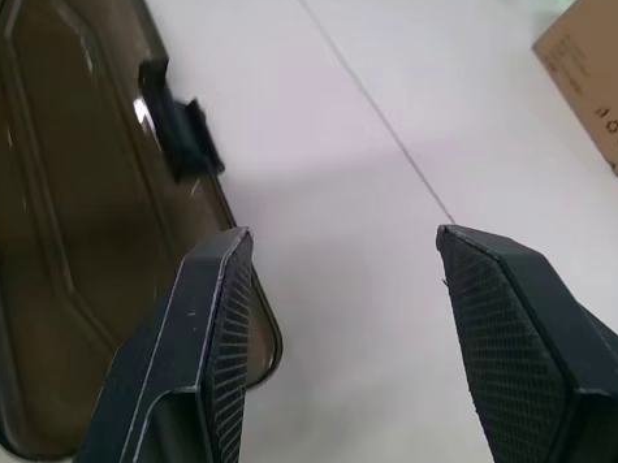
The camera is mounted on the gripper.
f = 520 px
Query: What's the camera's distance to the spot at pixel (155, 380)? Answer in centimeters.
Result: 6.0 cm
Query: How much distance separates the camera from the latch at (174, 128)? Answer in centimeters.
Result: 17.7 cm
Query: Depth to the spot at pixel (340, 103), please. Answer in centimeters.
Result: 25.1 cm
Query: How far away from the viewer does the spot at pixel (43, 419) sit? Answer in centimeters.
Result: 12.9 cm
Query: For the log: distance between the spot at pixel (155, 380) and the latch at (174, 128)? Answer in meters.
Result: 0.132 m
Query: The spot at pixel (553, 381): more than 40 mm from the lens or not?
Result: Yes
